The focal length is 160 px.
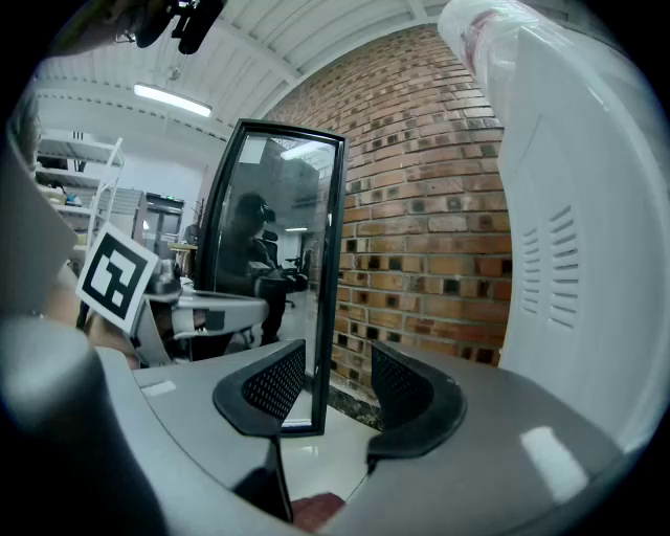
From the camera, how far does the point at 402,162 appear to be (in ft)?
1.568

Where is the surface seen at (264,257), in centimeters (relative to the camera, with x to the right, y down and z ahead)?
(-19.5, -1.7, 40.1)

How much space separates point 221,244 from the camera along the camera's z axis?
366 mm

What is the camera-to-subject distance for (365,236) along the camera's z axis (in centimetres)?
54.7

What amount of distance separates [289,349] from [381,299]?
1.453ft

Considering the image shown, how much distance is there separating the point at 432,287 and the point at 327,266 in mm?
305

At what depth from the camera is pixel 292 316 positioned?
41.4 centimetres

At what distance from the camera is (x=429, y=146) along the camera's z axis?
0.419 m

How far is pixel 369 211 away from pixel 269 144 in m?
0.402

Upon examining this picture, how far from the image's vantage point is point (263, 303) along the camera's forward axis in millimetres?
169

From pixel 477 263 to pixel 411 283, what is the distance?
7.61 inches

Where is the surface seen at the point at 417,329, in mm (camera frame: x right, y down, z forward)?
(236, 195, 419)

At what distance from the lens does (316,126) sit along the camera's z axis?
2.571ft

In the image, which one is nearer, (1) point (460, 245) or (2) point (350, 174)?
(1) point (460, 245)

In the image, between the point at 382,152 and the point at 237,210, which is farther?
the point at 382,152

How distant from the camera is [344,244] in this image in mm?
597

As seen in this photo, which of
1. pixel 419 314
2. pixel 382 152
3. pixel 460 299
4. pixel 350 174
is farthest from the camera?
pixel 350 174
